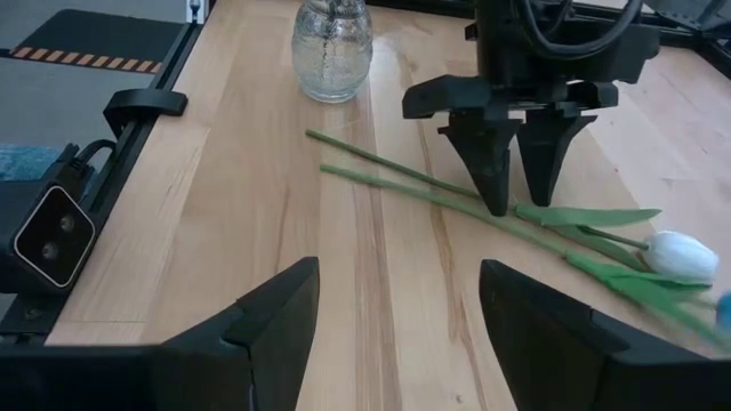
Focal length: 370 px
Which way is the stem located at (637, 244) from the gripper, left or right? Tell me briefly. The stem located at (637, 244)? right.
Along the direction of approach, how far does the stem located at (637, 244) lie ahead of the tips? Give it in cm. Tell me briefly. 16.5 cm in the pointing direction.
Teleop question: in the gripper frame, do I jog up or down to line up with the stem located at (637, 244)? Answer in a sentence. Move down.
